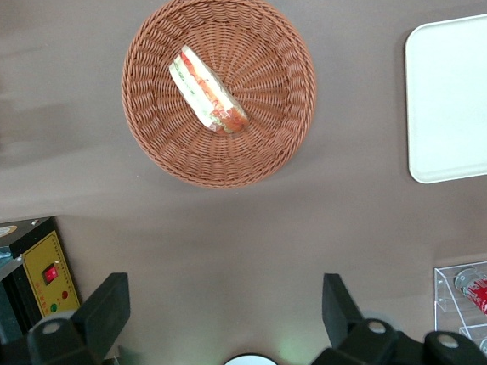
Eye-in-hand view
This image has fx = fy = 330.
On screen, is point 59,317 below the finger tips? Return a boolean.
true
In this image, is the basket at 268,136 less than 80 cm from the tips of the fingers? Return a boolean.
true
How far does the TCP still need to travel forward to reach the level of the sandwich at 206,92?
30.7 cm
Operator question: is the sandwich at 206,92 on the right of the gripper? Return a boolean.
false
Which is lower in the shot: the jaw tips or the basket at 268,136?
the jaw tips
